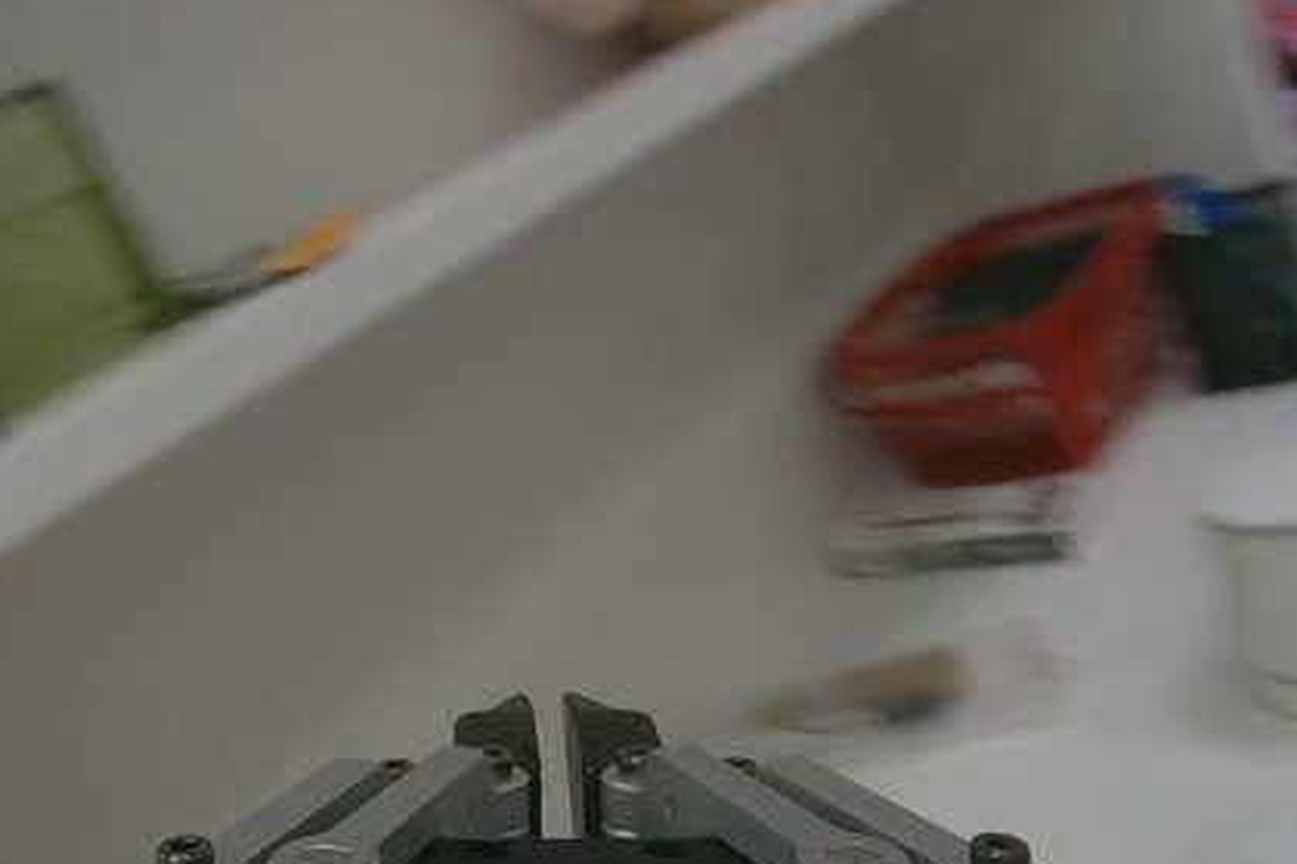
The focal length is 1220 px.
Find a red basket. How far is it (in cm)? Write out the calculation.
Pixel: (1016, 397)
Opposite edges: (841, 391), (1153, 313)
Size in the image = sqrt((1153 - 841)**2 + (391 - 313)**2) = 322 px
Physical size ~ 18.5 cm
Distance from the camera = focal length * physical size / size in the image = 1220 * 18.5 / 322 = 70.1 cm
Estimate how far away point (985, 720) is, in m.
0.539
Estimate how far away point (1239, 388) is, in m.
0.705
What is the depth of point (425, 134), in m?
0.635
